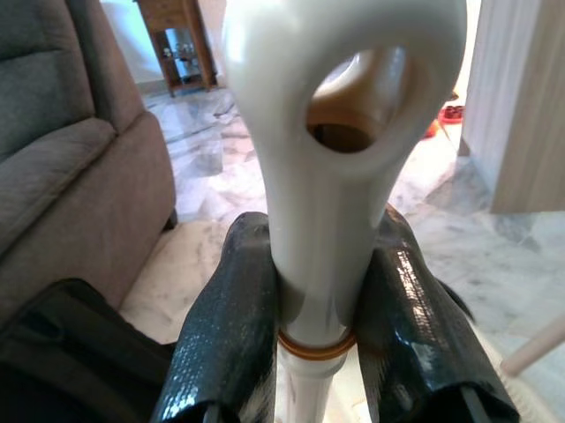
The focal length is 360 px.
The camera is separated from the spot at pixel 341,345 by 9.0 cm.
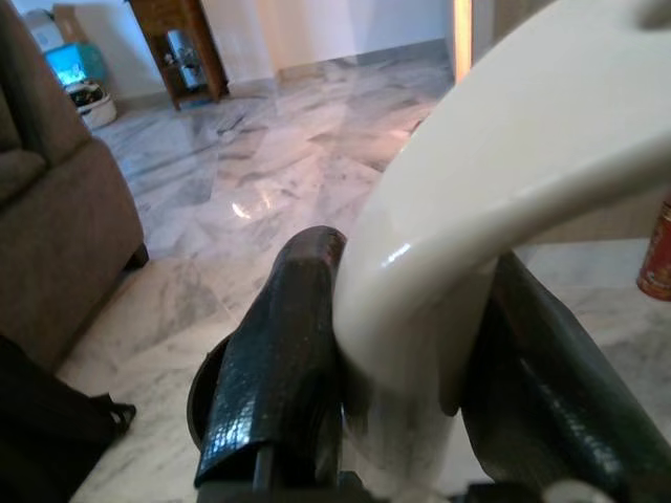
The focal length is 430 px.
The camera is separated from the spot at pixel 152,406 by 103.3 cm.
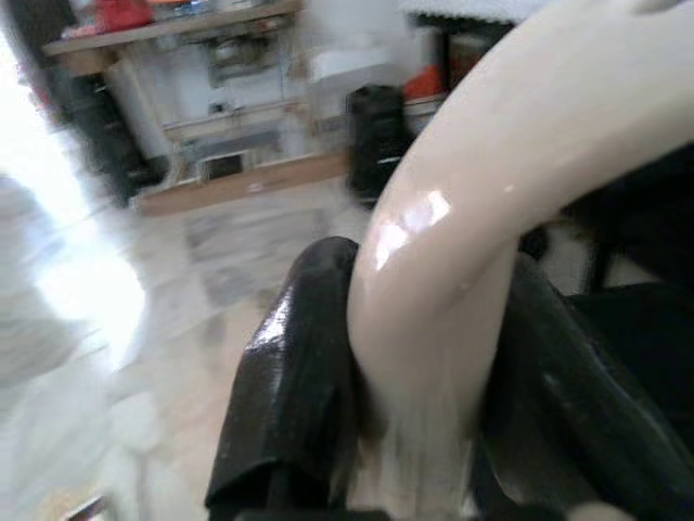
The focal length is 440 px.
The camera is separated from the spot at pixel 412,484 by 7.6 cm.
